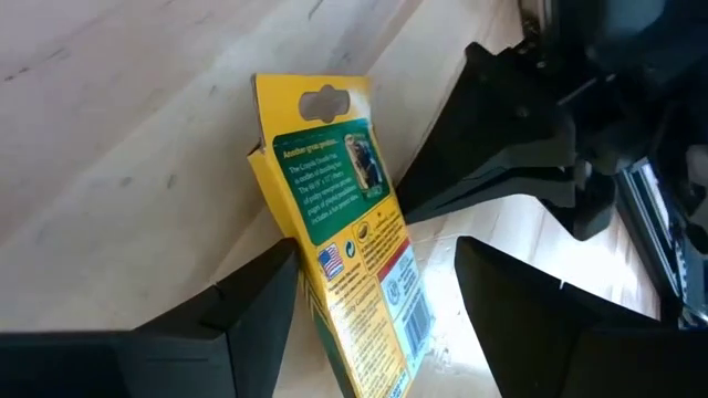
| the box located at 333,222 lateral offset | 1.7 cm left. |
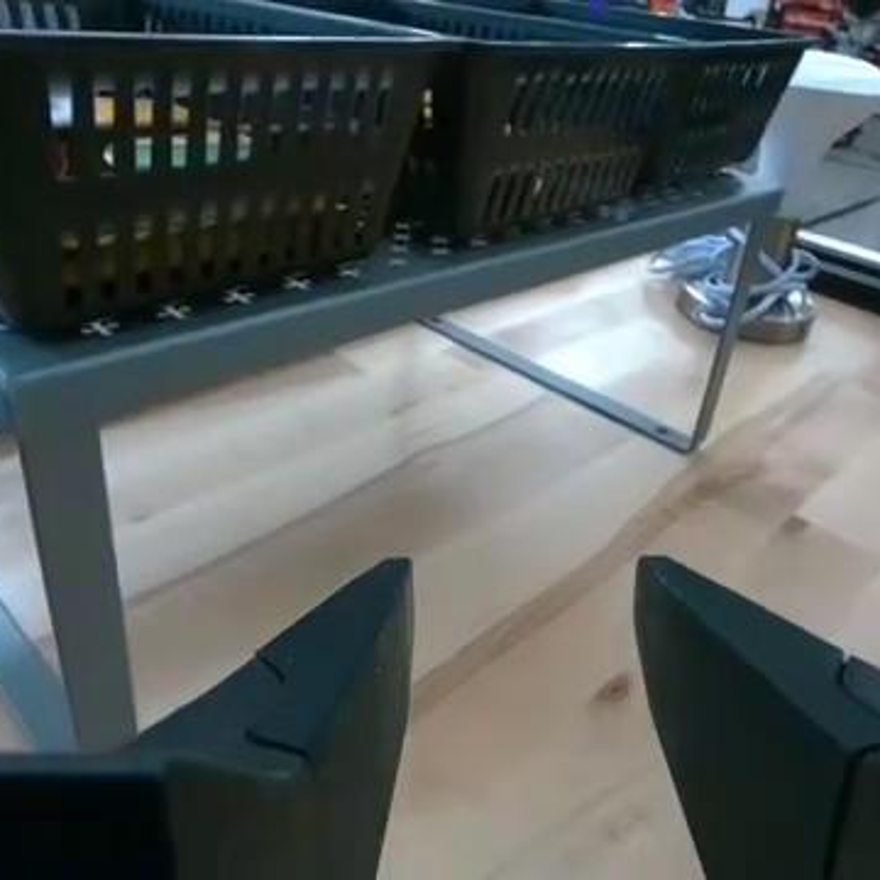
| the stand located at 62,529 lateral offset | 8.9 cm left. |
